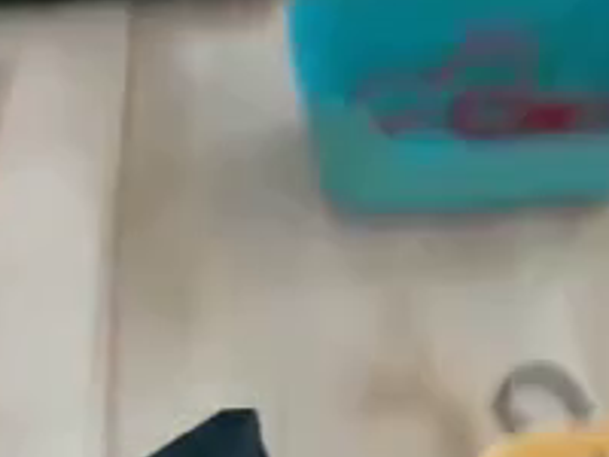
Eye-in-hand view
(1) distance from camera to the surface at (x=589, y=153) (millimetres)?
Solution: 380 millimetres
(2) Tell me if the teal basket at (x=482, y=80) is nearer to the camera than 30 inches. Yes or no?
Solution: yes
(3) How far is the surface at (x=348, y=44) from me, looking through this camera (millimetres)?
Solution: 457 millimetres
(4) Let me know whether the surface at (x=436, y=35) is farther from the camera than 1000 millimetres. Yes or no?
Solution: no
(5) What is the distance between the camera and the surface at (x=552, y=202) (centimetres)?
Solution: 40.7 centimetres
